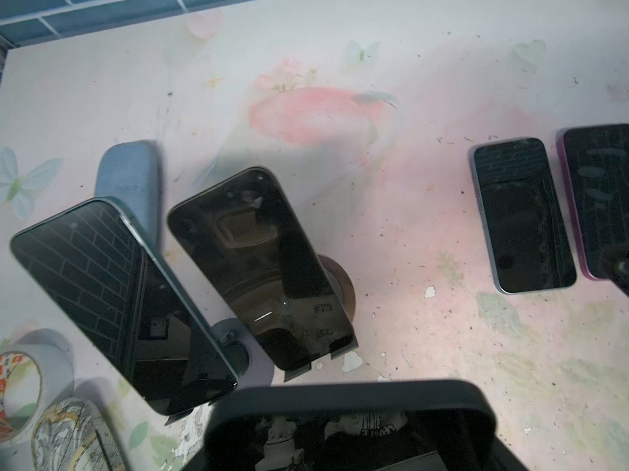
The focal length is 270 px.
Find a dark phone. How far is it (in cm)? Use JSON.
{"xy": [236, 228], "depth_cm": 17.0}
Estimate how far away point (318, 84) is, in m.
0.338
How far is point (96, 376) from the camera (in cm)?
29.3
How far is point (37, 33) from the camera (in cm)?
43.4
